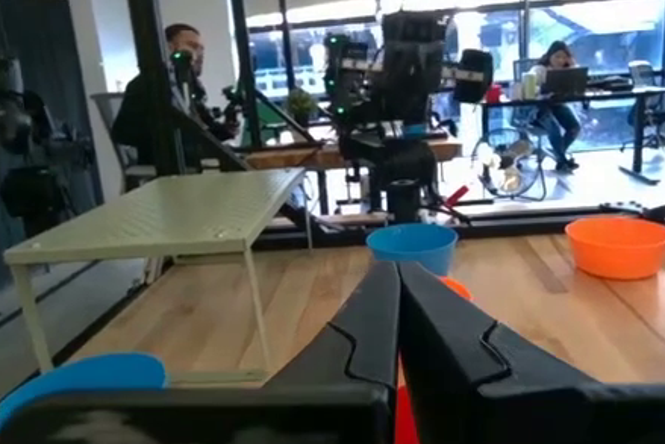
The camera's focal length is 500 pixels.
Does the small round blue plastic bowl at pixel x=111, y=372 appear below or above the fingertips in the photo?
below

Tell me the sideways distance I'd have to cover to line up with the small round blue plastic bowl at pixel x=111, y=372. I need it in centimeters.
21.6 centimeters left

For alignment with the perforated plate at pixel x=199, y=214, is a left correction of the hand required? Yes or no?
yes

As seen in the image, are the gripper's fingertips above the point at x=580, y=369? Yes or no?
yes

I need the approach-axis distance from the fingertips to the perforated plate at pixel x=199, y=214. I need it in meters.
0.364 meters

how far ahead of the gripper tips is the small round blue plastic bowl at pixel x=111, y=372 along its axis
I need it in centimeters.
23.3 centimeters

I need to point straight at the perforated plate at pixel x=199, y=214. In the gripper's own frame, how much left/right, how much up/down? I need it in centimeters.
17.2 centimeters left / 12.7 centimeters down

